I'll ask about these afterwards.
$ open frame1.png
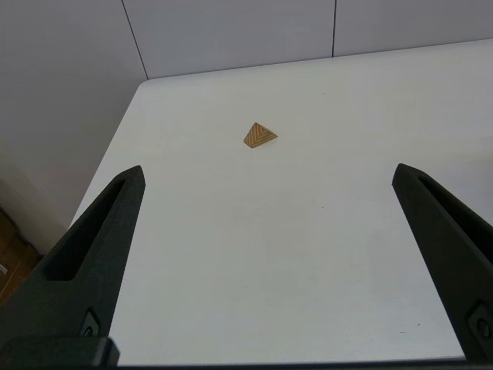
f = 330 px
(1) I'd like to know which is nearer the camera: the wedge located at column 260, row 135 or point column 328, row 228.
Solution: Point column 328, row 228
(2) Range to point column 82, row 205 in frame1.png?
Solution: 437 mm
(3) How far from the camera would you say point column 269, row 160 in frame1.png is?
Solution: 464 mm
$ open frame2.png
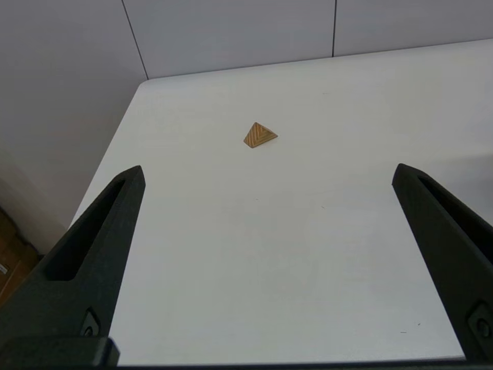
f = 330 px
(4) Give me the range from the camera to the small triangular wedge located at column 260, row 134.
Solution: 497 mm
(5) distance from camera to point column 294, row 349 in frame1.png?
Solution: 274 mm
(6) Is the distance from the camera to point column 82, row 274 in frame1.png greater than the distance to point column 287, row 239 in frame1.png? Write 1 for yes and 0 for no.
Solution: 0
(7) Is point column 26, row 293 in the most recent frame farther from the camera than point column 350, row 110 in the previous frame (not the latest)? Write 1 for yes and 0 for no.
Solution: 0
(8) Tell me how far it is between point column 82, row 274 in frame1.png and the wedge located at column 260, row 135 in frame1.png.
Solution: 438 mm
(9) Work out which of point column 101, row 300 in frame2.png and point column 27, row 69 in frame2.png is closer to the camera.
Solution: Point column 101, row 300 in frame2.png
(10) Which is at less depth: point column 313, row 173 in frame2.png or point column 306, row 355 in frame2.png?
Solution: Point column 306, row 355 in frame2.png
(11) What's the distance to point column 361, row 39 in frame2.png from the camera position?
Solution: 672 mm
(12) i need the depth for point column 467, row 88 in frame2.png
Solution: 546 mm
